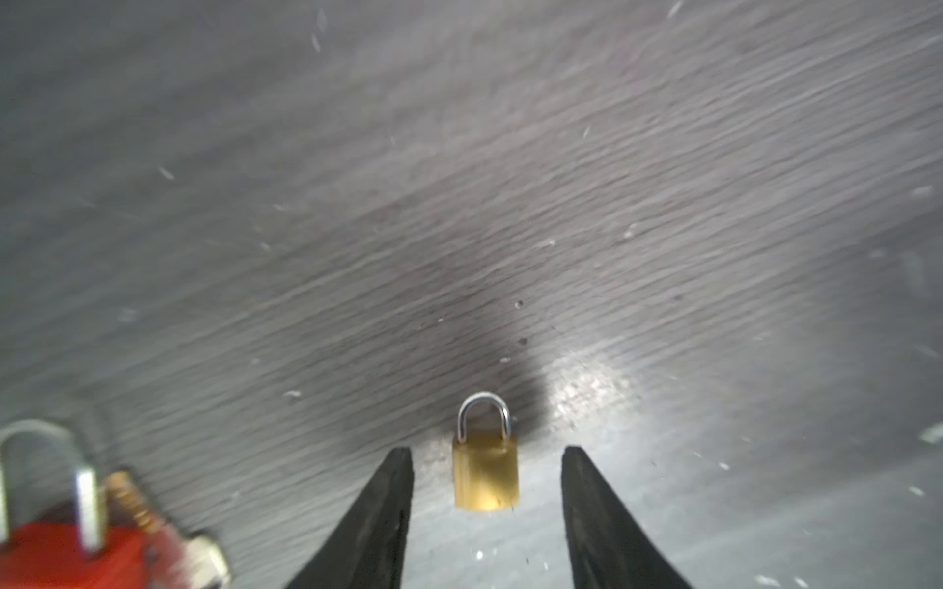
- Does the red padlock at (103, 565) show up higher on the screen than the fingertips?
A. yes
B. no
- B
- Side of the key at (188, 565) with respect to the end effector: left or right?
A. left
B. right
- A
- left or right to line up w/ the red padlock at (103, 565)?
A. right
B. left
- B
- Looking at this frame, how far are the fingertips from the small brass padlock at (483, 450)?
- 0.6 cm
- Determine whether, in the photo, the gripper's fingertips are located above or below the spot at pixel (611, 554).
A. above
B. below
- A
